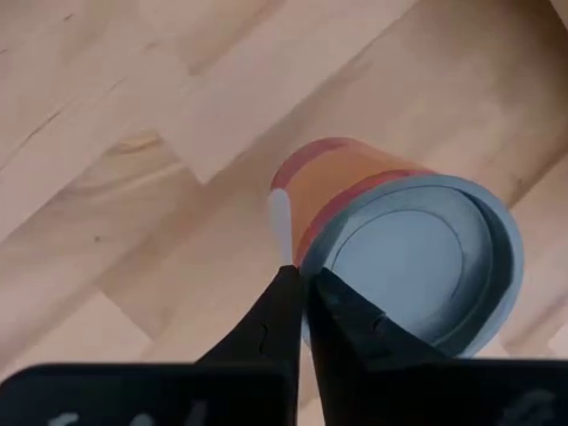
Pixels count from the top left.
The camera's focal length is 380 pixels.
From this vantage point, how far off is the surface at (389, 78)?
225 mm.
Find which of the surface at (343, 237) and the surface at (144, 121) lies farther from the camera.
The surface at (144, 121).
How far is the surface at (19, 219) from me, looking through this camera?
190 mm.
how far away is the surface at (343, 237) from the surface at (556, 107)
219 mm.
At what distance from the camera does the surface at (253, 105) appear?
210 mm.
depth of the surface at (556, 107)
250 mm.
